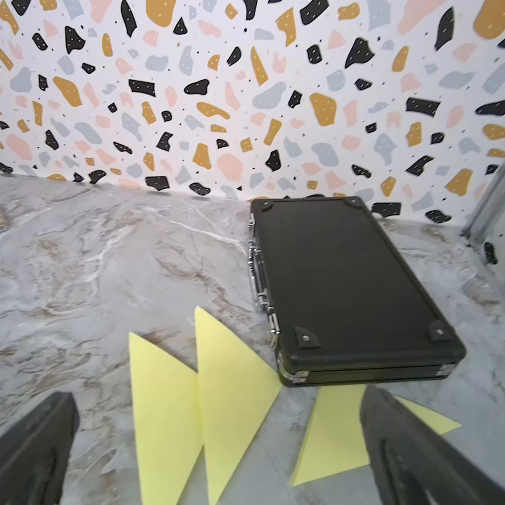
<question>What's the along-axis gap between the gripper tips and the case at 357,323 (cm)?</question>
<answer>21.6 cm</answer>
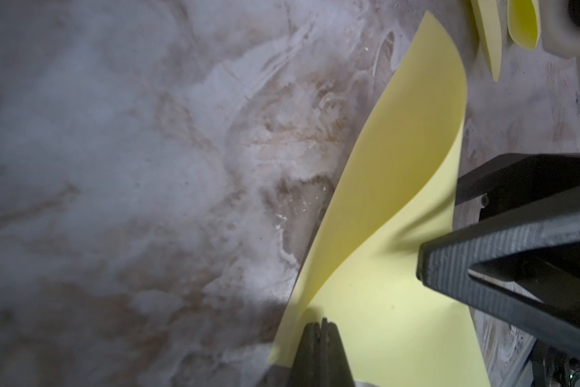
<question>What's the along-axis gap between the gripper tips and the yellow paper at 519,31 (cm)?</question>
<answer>21.2 cm</answer>
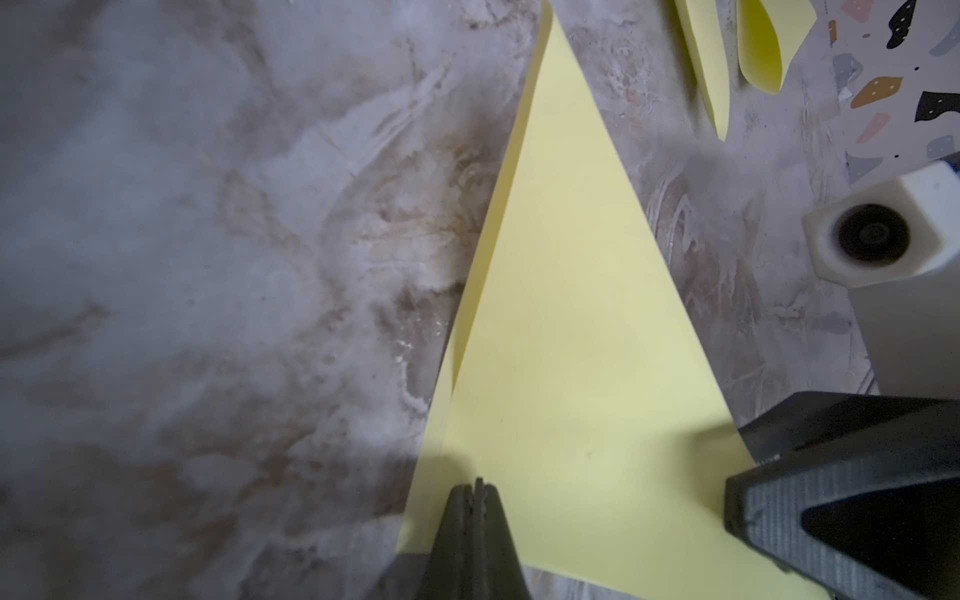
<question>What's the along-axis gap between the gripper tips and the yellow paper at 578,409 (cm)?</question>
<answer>2.2 cm</answer>
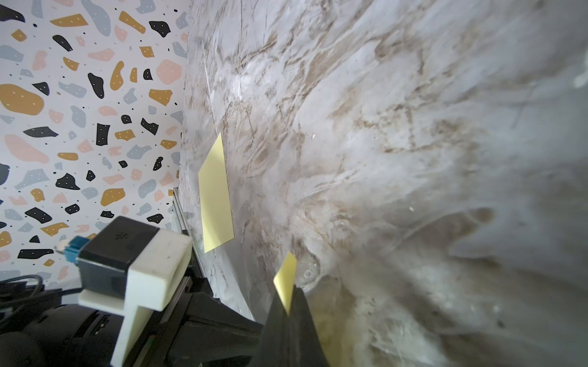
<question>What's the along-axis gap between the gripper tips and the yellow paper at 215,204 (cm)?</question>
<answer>20.9 cm</answer>
